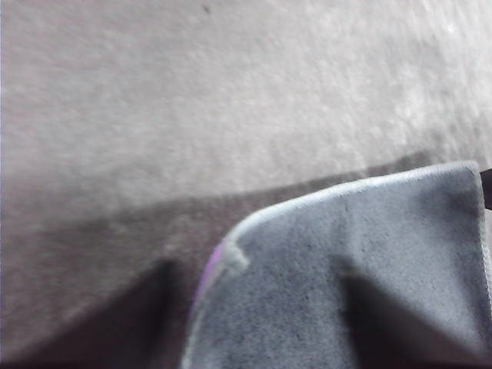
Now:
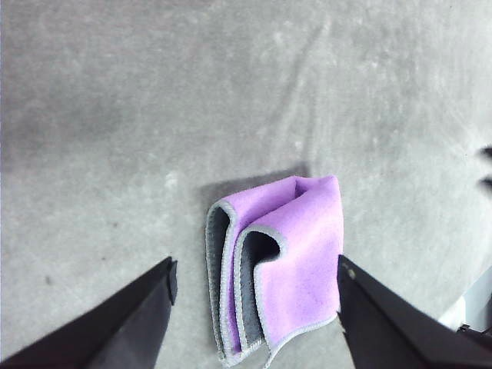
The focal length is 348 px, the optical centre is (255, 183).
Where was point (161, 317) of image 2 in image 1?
on the gripper
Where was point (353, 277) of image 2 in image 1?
on the gripper
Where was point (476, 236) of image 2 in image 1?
out of view
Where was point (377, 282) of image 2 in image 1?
on the gripper
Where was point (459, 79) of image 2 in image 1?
out of view
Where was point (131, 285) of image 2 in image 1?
on the gripper
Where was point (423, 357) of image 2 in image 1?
on the gripper
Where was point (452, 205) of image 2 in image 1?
out of view
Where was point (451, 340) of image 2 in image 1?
on the gripper
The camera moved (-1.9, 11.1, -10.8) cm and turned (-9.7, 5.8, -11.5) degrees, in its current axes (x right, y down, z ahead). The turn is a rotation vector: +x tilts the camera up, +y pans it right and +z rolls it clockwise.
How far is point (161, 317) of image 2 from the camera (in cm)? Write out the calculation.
Match in image 1: it moves with the camera, so can't triangulate
Estimated depth ≈ 10.7 cm
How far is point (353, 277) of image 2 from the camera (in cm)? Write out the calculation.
Match in image 1: it moves with the camera, so can't triangulate
Estimated depth ≈ 10.8 cm
